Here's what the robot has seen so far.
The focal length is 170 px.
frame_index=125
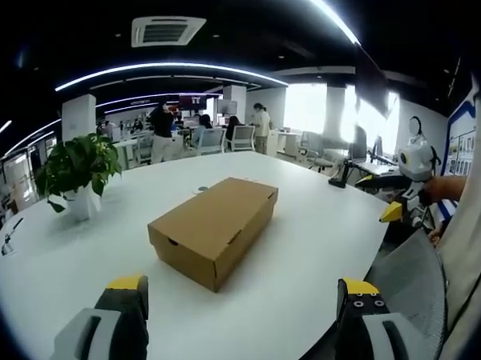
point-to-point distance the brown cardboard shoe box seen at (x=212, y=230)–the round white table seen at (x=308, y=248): 24 centimeters.
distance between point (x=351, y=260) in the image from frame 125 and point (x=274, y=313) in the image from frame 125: 23 centimeters.
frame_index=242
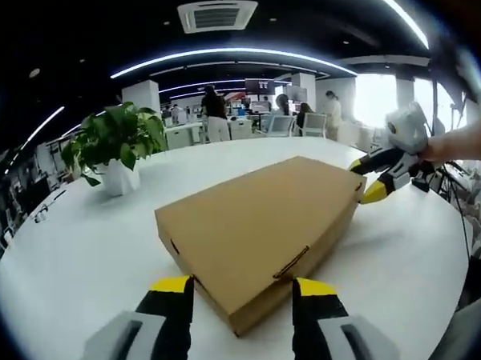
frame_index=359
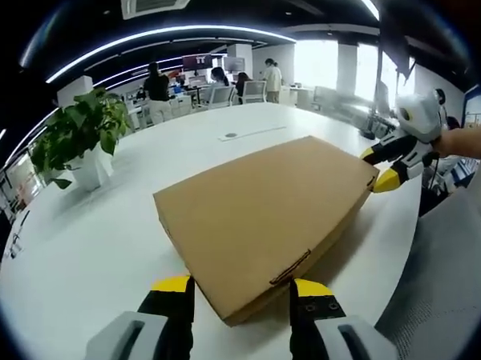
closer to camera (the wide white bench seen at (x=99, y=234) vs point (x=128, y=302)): Point (x=128, y=302).
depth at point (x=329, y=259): 19 centimeters.
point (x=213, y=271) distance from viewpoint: 10 centimeters.
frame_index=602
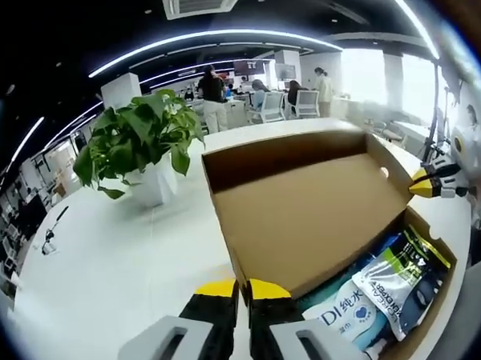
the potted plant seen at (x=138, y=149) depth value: 30 centimeters.
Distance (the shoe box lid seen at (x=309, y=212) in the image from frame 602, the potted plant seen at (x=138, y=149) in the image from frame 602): 33 centimeters.
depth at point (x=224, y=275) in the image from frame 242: 10 centimeters.
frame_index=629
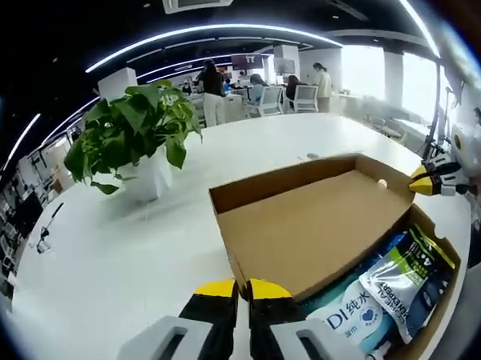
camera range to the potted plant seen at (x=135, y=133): 23 centimeters.
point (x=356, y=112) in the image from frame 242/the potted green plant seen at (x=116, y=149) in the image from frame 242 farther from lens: Point (x=356, y=112) in the image from frame 242.
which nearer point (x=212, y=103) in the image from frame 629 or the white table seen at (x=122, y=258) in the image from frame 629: The white table seen at (x=122, y=258) in the image from frame 629.
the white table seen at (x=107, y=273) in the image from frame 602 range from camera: 24 centimeters.
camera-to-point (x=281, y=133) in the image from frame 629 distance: 70 centimeters.
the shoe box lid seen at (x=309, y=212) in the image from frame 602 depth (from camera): 18 centimeters.
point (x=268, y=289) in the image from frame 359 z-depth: 9 centimeters.
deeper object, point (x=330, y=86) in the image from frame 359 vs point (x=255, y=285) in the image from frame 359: Point (x=330, y=86) in the image from frame 359.
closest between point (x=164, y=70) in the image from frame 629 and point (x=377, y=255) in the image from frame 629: Point (x=377, y=255) in the image from frame 629.
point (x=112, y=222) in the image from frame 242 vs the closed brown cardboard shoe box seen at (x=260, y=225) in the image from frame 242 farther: Point (x=112, y=222) in the image from frame 242.
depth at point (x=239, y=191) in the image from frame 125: 42 centimeters.
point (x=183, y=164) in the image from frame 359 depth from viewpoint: 43 centimeters.
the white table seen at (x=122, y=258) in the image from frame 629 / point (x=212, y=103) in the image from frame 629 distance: 249 centimeters.
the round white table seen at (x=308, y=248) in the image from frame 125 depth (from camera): 35 centimeters.
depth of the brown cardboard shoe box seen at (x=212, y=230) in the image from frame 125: 27 centimeters.
